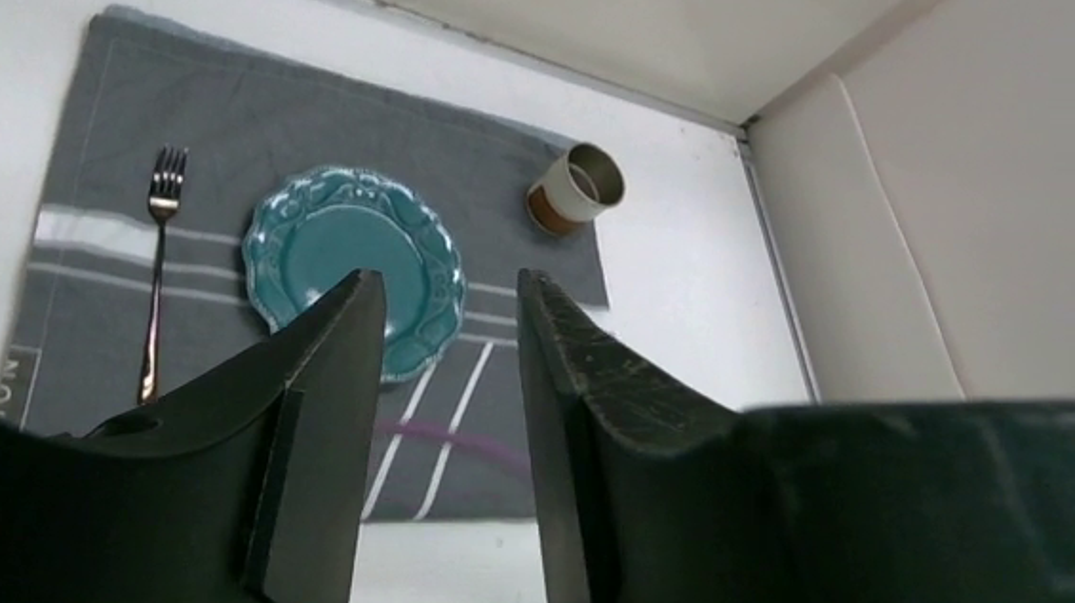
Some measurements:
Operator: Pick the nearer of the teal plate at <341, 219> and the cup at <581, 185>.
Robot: the teal plate
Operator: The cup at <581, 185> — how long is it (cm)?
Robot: 10.4 centimeters
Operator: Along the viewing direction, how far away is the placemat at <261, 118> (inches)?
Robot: 26.8 inches
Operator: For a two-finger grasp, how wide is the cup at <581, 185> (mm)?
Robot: 69 millimeters
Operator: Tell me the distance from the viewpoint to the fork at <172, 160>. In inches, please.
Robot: 24.2 inches
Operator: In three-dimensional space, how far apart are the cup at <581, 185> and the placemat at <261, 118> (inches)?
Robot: 13.4 inches
